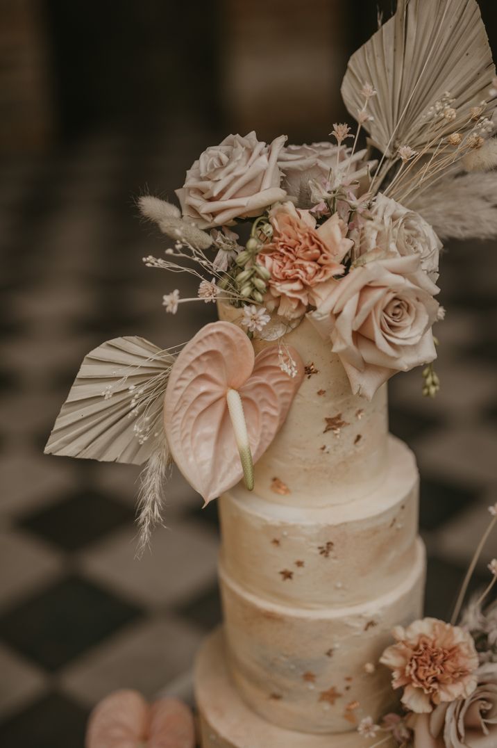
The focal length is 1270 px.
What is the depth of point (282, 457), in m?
0.855
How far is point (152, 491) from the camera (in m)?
0.793
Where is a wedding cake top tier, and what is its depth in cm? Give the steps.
Pixel: (322, 432)
Edge pixels: (302, 321), (334, 503)
Size in pixels = √((334 - 302)² + (503 - 321)²) = 185 px
True size ≈ 12.4 cm
Distance = focal length · true size / size in pixels = 1270 · 12.4 / 185 = 85.1 cm
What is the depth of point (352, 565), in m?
0.864
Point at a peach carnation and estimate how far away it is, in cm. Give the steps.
Pixel: (302, 258)
Edge pixels: (289, 318), (312, 216)
Size in pixels = √((312 - 289)² + (318 - 216)²) = 105 px
True size ≈ 6.3 cm
Distance = focal length · true size / size in pixels = 1270 · 6.3 / 105 = 76.2 cm
